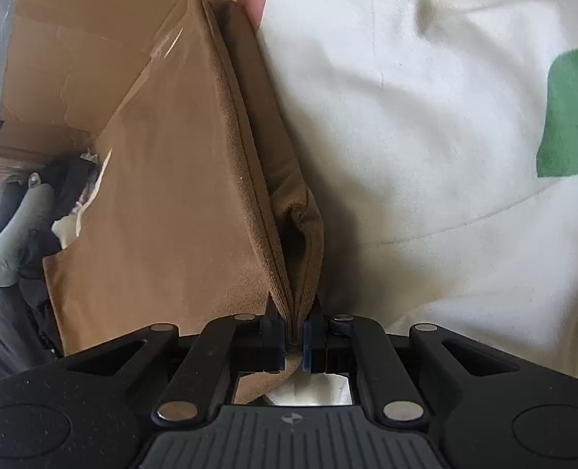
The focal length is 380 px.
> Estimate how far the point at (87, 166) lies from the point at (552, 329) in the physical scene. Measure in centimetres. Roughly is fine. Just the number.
75
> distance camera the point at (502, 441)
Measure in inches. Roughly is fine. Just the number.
2
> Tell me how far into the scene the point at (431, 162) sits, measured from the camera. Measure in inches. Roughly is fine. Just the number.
5
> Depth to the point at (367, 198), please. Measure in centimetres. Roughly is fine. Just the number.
16
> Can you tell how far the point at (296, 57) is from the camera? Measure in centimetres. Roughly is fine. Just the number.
20
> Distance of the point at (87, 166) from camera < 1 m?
yes
